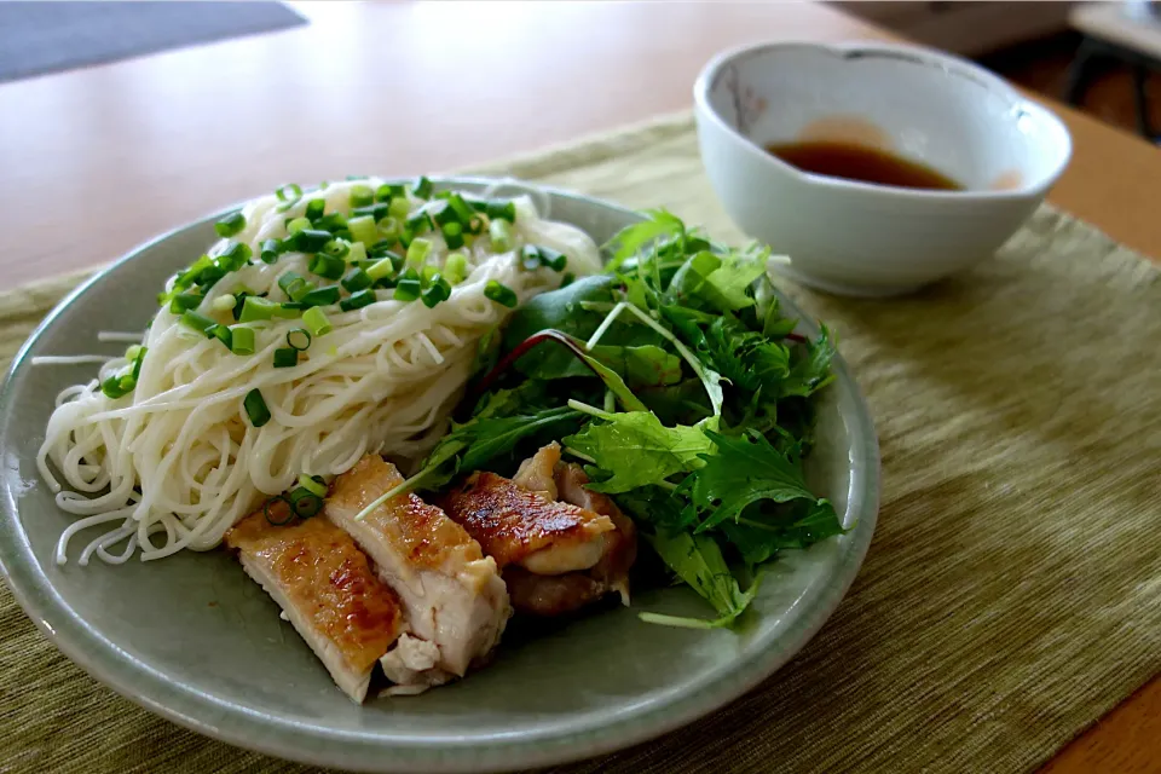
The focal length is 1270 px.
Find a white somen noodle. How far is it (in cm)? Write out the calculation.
Position in the image: (313, 406)
Opposite edges: (57, 498), (584, 237)
Size in pixels = √((584 − 57)² + (498 − 237)²) = 588 px
True size ≈ 15.4 cm
Distance from the camera = focal length × true size ÷ size in pixels = 1270 × 15.4 ÷ 588 = 33.3 cm
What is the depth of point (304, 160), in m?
0.492
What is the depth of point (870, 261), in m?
0.406
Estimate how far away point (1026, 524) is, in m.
0.349
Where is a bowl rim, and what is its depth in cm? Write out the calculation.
Position in the image: (900, 55)
Opposite edges: (693, 84), (1070, 145)
Size in pixels = √((1070 − 693)² + (145 − 84)²) = 382 px
True size ≈ 13.1 cm
Distance from the camera = focal length × true size ÷ size in pixels = 1270 × 13.1 ÷ 382 = 43.6 cm
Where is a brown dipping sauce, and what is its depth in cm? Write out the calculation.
Position in the image: (860, 165)
Opposite edges: (768, 148), (962, 186)
Size in pixels = √((962 − 768)² + (186 − 148)²) = 198 px
True size ≈ 6.9 cm
Distance from the camera = focal length × true size ÷ size in pixels = 1270 × 6.9 ÷ 198 = 44.3 cm
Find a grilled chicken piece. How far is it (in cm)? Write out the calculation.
Position in the image: (423, 573)
Opposite edges: (358, 465), (477, 660)
Size in pixels = √((477 − 358)² + (660 − 465)²) = 228 px
True size ≈ 5.3 cm
Distance from the camera = focal length × true size ÷ size in pixels = 1270 × 5.3 ÷ 228 = 29.5 cm
